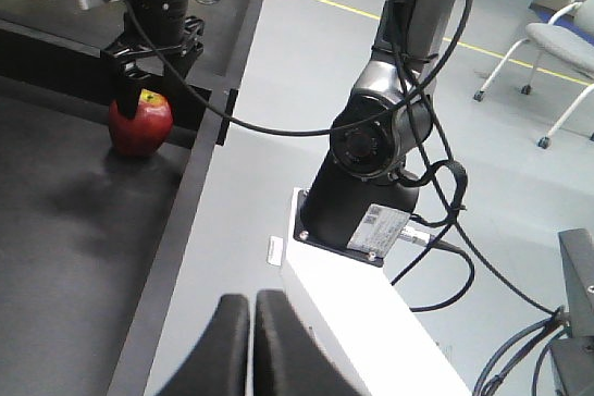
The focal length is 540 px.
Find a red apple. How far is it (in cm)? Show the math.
Location: (136, 137)
Opposite edges: (109, 122), (172, 122)
Apparent size = 172 - 109 = 63 px
Real size ~ 7.5 cm
Depth = focal length * real size / apparent size = 540 * 7.5 / 63 = 64.3 cm
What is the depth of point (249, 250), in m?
1.627
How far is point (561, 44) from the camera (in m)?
2.736
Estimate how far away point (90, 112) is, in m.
0.732
